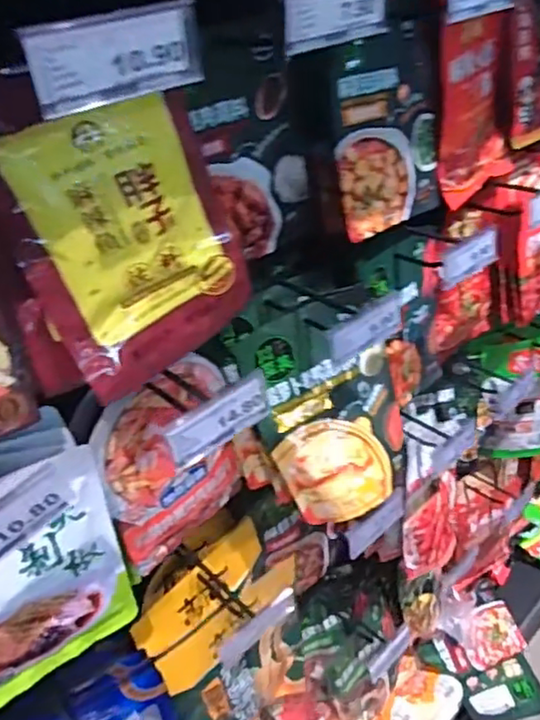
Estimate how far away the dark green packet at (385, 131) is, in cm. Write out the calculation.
Endpoints: (390, 24), (394, 226)
Physical size ≈ 23.3 cm
Size in pixels = √((394 − 390)² + (226 − 24)²) = 202 px
Focal length ≈ 610 px
Depth = focal length × physical size ÷ size in pixels = 610 × 23.3 ÷ 202 = 70.4 cm
